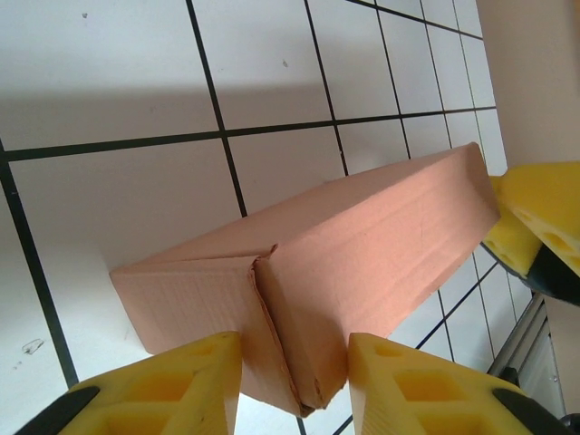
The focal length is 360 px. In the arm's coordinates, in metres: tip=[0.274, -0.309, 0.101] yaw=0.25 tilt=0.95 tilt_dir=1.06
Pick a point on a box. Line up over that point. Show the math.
Box: pixel (362, 245)
Going straight down, the gripper lands at: (293, 350)
Gap right in the picture: about 0.015 m
Gap up in the picture: about 0.028 m
Picture right, in the arm's axes = (cos(yaw), sin(yaw)) = (cos(0.25), sin(0.25)) = (0.969, 0.247)
Picture up, in the arm's axes = (-sin(yaw), cos(yaw)) = (-0.247, 0.969)
Move = gap right * picture right + gap up * picture up = 0.015 * (0.969, 0.247) + 0.028 * (-0.247, 0.969) = (0.008, 0.031) m
Target = tip + move = (0.274, -0.309) + (0.008, 0.031) = (0.282, -0.278) m
Distance to move = sqrt(0.008^2 + 0.031^2) = 0.032 m
Lined up before moving (within 0.02 m)? 0.032 >= 0.02, so no
